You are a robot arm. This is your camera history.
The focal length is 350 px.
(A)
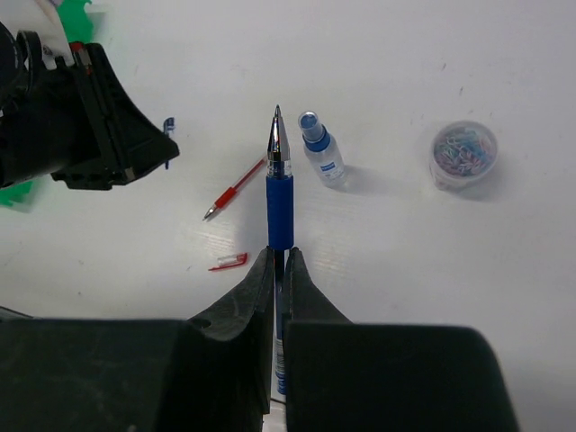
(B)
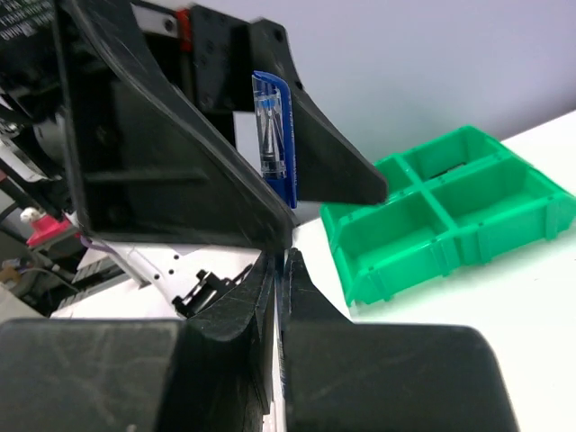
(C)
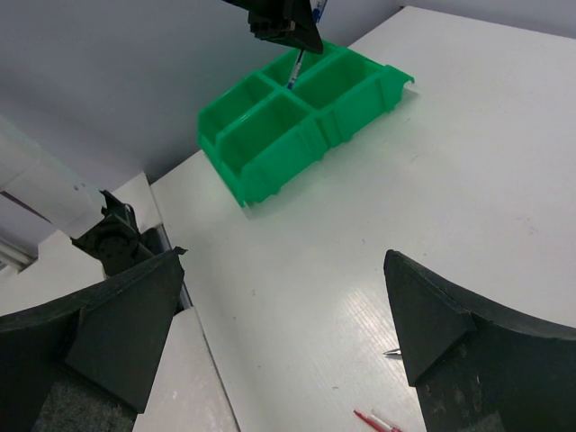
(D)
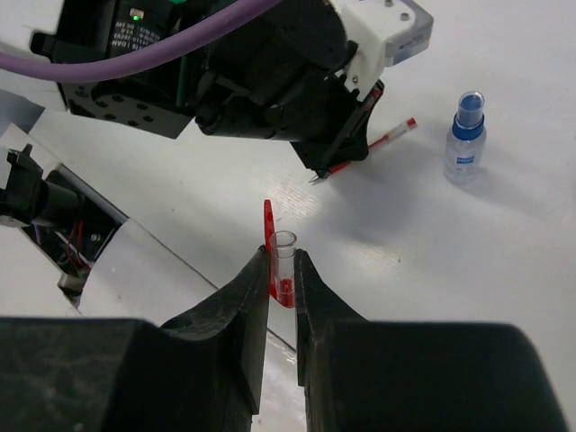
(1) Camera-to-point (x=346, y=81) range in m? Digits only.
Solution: 0.285
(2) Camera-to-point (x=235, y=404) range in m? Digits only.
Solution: 0.070
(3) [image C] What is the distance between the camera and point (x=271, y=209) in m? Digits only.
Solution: 0.555
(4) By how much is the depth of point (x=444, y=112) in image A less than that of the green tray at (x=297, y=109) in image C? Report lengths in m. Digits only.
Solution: 0.173
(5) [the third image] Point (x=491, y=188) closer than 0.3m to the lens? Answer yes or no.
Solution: no
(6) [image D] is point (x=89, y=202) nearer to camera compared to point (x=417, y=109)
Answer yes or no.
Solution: no
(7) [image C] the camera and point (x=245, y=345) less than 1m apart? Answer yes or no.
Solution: yes
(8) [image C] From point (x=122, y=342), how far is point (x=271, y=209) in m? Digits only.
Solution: 0.457
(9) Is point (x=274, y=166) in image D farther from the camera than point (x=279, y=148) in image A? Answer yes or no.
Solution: yes
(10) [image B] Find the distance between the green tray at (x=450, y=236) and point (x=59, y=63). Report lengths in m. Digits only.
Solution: 0.441
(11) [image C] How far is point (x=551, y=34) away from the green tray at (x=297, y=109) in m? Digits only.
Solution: 0.430
